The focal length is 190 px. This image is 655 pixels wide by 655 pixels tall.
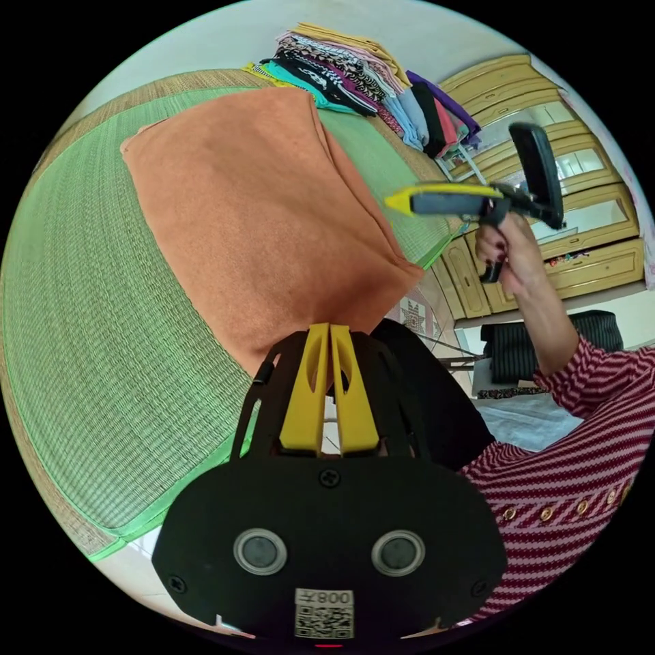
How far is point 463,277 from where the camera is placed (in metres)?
1.83

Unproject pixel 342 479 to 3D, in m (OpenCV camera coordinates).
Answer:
(0.003, 0.044, 0.047)

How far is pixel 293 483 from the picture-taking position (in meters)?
0.04

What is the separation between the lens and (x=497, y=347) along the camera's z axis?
97.1 cm

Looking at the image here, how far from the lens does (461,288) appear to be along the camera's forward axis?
1.94 metres

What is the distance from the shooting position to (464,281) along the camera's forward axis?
1851mm

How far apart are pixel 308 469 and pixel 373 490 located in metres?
0.02

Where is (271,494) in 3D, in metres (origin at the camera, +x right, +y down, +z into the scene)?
(-0.017, 0.047, 0.042)

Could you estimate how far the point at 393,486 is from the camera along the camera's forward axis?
0.04 m

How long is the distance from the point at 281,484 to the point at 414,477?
0.04 meters

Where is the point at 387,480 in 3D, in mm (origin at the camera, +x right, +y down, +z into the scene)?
(17, 44, 46)

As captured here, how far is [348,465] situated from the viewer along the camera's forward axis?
0.05 metres

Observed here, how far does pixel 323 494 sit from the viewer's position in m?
0.04

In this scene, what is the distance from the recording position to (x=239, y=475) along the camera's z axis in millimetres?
45
